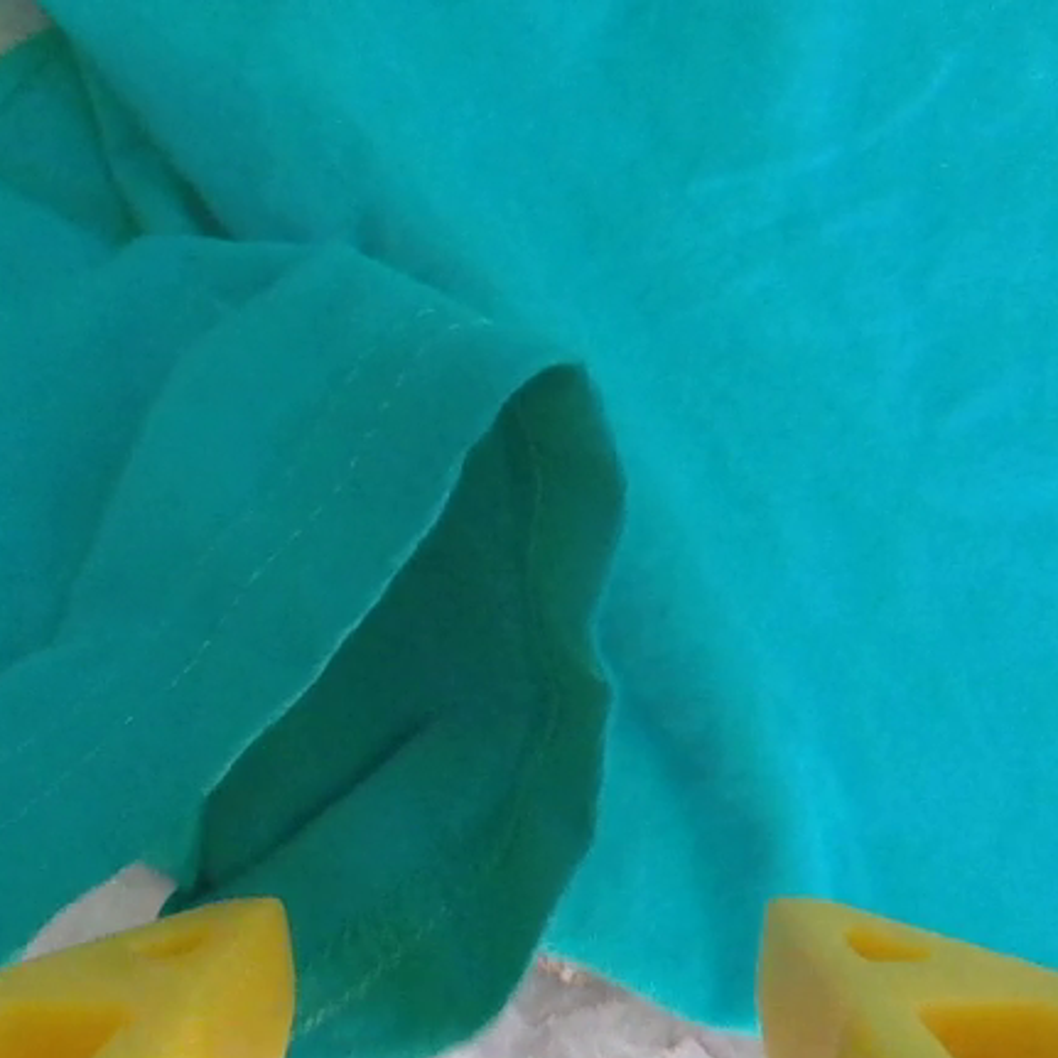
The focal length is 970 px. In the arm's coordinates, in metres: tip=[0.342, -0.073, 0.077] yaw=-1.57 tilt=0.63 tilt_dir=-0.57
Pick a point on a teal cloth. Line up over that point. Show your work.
Teal cloth: at (425, 374)
Spot straight below the gripper: (414, 870)
Offset right in the image ≈ -0.004 m
Offset up in the image ≈ 0.063 m
Image right, in the arm's axes = (cos(yaw), sin(yaw)) = (cos(-1.57), sin(-1.57)) = (0.001, -1.000)
Image up, in the arm's axes = (-sin(yaw), cos(yaw)) = (1.000, 0.001)
Move = offset right · image right + offset up · image up = -0.004 · (0.001, -1.000) + 0.063 · (1.000, 0.001) = (0.063, 0.004) m
Target = tip + move = (0.342, -0.073) + (0.063, 0.004) = (0.405, -0.069) m
Length of the move = √(0.063² + 0.004²) = 0.063 m
Lined up before moving (within 0.02 m)? 0.063 ≥ 0.02, so no
